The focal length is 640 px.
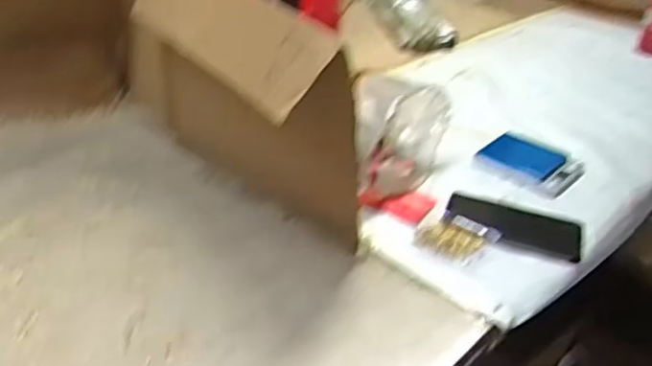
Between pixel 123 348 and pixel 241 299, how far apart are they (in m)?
0.12

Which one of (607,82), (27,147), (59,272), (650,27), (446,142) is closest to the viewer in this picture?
(59,272)

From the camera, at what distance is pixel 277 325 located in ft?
2.04

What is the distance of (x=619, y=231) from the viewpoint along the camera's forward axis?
2.838 feet

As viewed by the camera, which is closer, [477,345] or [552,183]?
[477,345]

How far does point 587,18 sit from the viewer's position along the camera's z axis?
1.62 metres

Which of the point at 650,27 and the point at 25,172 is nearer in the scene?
the point at 25,172

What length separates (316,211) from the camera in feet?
2.47

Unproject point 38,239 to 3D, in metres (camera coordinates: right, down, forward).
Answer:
(-0.321, 0.063, 0.715)

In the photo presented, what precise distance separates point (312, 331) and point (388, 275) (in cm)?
12.0

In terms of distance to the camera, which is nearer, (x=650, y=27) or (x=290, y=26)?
(x=290, y=26)

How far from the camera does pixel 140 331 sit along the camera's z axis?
606mm

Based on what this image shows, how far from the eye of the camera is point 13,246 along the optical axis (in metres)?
0.70

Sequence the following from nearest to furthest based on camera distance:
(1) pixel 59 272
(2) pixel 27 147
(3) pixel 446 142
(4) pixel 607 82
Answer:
(1) pixel 59 272 → (2) pixel 27 147 → (3) pixel 446 142 → (4) pixel 607 82

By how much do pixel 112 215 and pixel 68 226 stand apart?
1.99 inches

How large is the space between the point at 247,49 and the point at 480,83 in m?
0.76

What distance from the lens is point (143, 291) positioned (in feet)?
2.14

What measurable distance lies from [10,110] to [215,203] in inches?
15.93

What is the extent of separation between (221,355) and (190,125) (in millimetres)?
410

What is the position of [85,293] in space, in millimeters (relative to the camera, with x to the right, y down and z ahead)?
(-242, 112, 646)

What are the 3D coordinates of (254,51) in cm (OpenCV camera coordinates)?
(-7.2, -13.2, 64.1)

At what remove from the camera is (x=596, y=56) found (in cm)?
141.8

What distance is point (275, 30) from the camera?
0.62 meters
